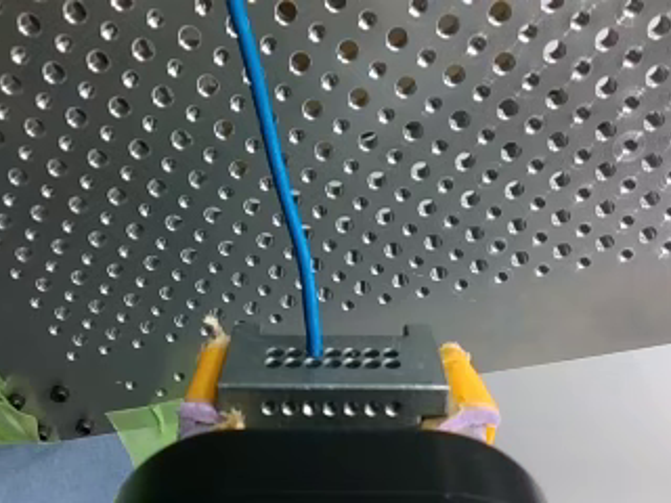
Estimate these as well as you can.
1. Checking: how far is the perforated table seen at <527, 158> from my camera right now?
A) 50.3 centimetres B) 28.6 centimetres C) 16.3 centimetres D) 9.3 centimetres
B)
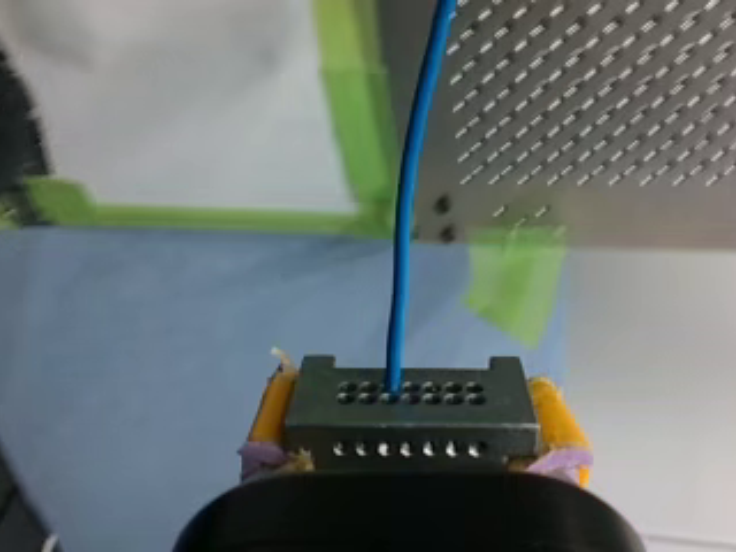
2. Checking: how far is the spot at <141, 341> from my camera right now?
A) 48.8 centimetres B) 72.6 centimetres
B)
